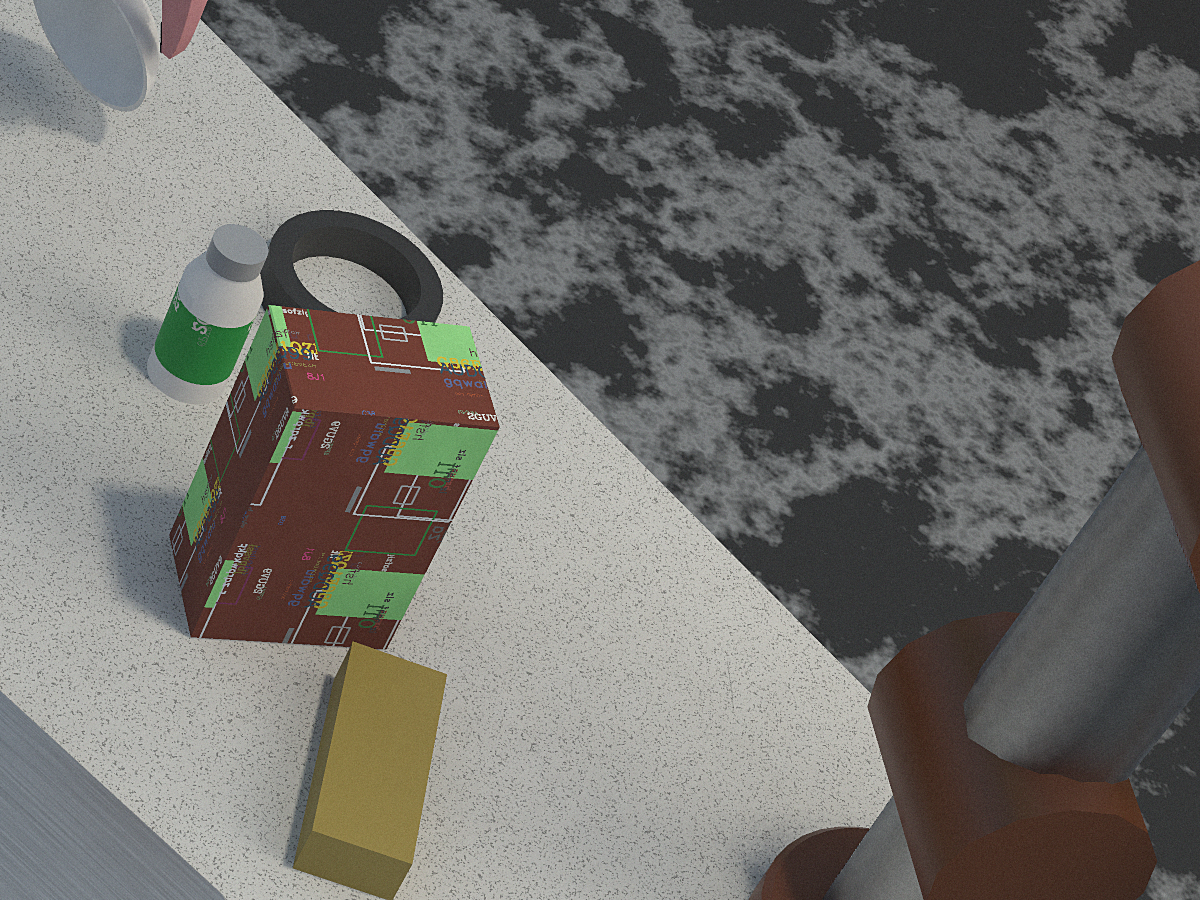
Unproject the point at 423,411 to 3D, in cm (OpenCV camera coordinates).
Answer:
(-8.4, -1.8, 162.3)

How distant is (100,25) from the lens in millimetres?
1935

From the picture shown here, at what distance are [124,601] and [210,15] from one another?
164.5cm

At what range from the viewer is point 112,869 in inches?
61.59

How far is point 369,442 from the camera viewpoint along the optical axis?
1623 millimetres

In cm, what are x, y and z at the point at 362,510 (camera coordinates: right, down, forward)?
(-11.6, 2.9, 165.8)

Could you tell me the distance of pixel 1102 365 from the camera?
3416 millimetres

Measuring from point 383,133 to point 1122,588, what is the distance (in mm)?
1846

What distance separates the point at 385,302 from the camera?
1935 mm

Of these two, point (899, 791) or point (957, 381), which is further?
point (957, 381)

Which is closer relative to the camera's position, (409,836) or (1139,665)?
(1139,665)

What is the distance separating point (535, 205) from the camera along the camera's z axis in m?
3.25

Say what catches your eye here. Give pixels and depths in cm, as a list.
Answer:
- block [371, 772]: 164.1 cm

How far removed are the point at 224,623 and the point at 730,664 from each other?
0.962 ft

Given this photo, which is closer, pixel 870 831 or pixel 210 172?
pixel 870 831

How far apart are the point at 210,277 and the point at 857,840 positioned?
44.2 cm

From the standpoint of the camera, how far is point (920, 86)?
143.57 inches

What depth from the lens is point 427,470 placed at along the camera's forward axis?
164.8cm
